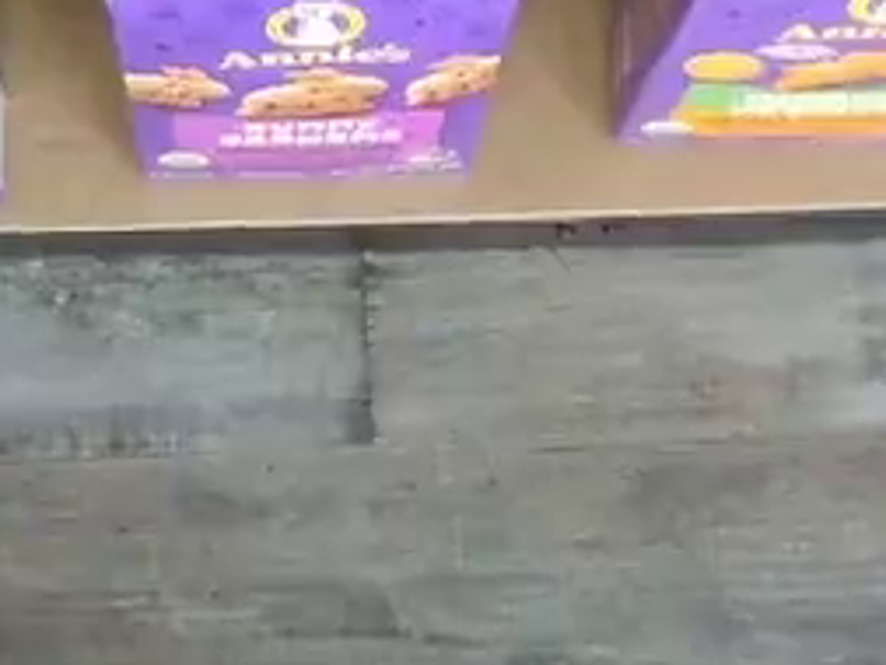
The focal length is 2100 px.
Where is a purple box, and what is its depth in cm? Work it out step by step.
Position in the image: (309, 8)
Edges: (118, 29), (517, 7)
Size in the image = sqrt((517 - 118)^2 + (29 - 7)^2) = 400 px
Real size ≈ 13.5 cm
Depth = focal length * real size / size in the image = 2100 * 13.5 / 400 = 70.9 cm
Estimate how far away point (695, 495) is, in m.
0.945
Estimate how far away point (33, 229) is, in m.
0.888
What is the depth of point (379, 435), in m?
0.947
